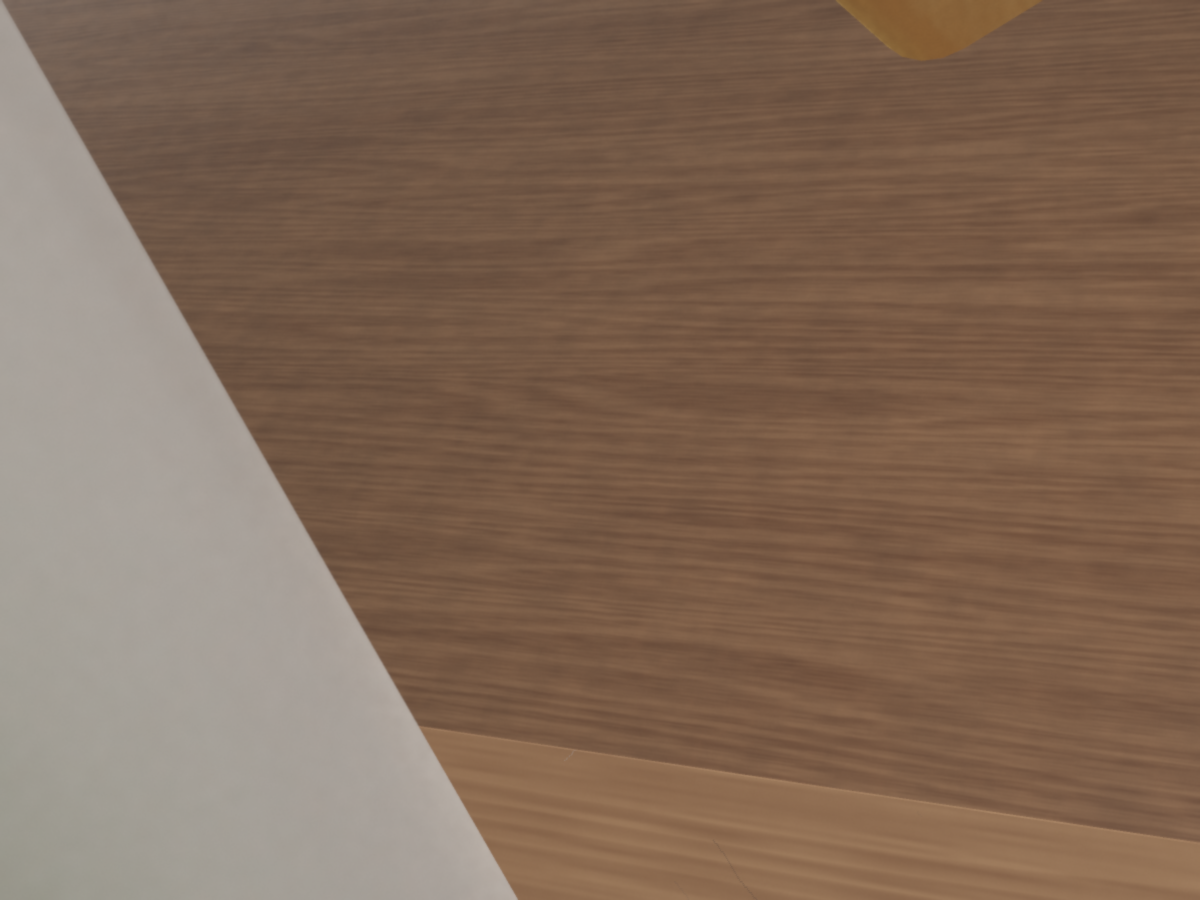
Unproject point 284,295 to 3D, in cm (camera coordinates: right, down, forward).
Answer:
(-47.7, -23.4, 259.2)

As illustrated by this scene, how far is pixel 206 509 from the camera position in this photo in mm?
156

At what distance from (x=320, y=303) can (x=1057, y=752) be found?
4.493ft

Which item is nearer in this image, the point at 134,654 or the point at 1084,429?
the point at 134,654

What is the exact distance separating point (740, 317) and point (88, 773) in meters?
2.081

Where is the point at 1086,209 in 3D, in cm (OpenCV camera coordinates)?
(61.1, -30.2, 215.3)

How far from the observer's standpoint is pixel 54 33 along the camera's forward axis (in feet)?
12.047

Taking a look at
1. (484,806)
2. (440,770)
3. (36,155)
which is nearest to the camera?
(36,155)

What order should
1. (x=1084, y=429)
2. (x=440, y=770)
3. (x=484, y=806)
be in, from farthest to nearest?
(x=1084, y=429), (x=484, y=806), (x=440, y=770)

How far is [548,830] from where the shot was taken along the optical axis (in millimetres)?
598

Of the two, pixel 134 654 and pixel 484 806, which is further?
pixel 484 806

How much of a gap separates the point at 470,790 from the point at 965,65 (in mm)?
2063

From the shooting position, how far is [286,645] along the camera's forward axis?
0.547 ft

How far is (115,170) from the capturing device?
121.57 inches

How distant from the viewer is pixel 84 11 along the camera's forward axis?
12.182 feet

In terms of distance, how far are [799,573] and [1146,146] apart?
0.805 meters

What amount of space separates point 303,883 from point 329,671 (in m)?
0.021

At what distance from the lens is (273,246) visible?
106.74 inches

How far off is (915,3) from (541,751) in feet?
1.175

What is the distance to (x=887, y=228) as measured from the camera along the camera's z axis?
225.1 centimetres

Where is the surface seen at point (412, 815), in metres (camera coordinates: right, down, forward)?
(-0.021, 0.040, 0.188)

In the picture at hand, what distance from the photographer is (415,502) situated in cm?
213.3
